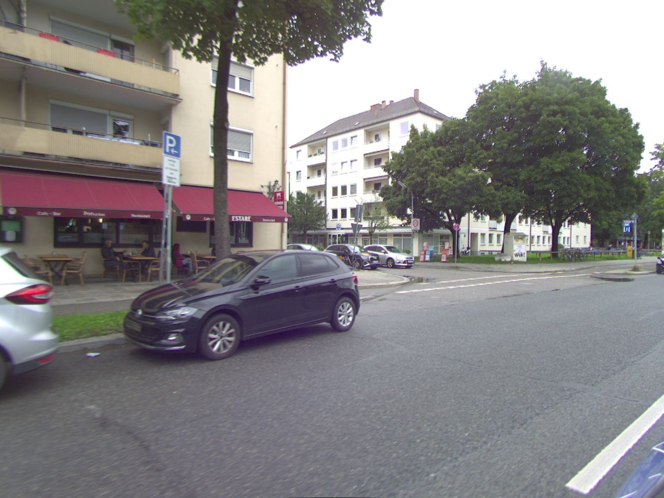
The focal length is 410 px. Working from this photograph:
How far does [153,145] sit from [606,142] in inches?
1181

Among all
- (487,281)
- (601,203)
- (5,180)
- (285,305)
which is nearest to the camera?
(285,305)

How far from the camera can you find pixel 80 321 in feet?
22.7

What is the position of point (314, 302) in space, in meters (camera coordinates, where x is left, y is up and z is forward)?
(0.28, -0.85, 6.84)

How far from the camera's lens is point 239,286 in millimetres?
5803

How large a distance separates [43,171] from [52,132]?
3.91 ft

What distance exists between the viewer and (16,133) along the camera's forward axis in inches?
481

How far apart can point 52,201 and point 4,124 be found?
290 cm

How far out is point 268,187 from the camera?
1835 cm

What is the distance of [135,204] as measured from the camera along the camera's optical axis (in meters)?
12.9

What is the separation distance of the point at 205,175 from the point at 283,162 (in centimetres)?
377

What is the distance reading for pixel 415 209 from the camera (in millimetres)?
38149

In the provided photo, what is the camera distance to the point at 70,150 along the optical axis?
42.9 feet

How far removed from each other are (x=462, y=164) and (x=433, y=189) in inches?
153

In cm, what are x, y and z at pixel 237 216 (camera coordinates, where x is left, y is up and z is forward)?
(340, 113, 1484)

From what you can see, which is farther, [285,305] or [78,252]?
[78,252]

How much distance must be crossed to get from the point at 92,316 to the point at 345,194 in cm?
4704

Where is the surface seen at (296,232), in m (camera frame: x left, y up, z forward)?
(5.17, 2.35, 60.58)

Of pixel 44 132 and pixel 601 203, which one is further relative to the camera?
pixel 601 203

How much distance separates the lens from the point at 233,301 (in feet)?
18.7

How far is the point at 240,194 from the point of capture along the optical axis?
16.7 m

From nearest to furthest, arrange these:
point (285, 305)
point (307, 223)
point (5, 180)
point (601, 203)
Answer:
point (285, 305) < point (5, 180) < point (601, 203) < point (307, 223)

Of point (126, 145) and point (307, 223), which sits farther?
point (307, 223)
